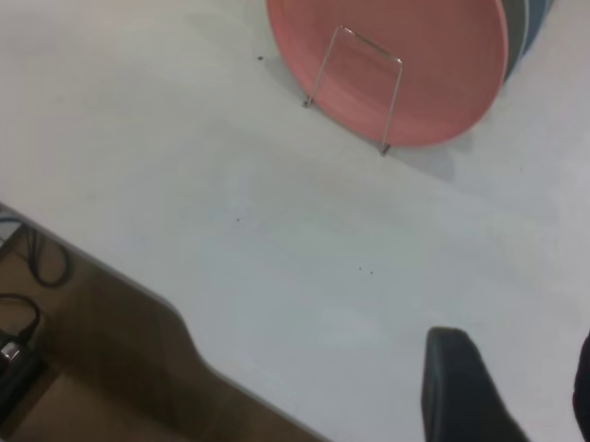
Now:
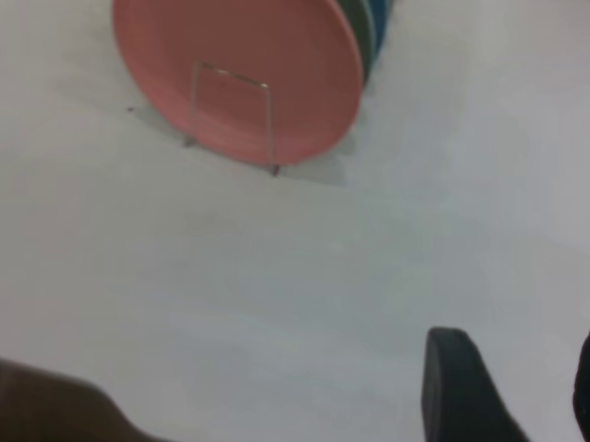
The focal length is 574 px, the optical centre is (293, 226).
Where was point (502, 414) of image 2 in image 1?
on the gripper
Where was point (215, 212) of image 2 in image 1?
[316, 177]
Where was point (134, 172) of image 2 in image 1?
[250, 119]
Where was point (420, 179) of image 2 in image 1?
[532, 195]
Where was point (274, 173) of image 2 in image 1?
[384, 152]
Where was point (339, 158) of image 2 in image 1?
[453, 153]
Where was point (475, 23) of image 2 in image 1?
out of view
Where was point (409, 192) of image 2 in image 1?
[518, 205]
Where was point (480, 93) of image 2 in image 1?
out of view
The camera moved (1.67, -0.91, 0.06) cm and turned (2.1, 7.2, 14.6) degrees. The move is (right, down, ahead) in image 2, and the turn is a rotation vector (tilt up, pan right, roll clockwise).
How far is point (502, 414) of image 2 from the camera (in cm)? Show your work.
In image 1: it moves with the camera, so can't triangulate
Depth ~ 9.2 cm
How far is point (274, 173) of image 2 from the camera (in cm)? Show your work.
In image 1: (384, 152)
Lens distortion: small
Corrected for the turn = (384, 152) rotated by (-2.1, -7.2, -14.6) degrees = (293, 163)
Parallax in x = 293 - 274 = 19 px
Pixels from centre = 293 - 293 = 0 px
Depth = (focal length * move right - pixels from centre * move ahead) / parallax = (574 * 1.67 - 0 * 0.06) / 19 = (958.58 - 0) / 19 = 958.58 / 19 = 50.5 cm
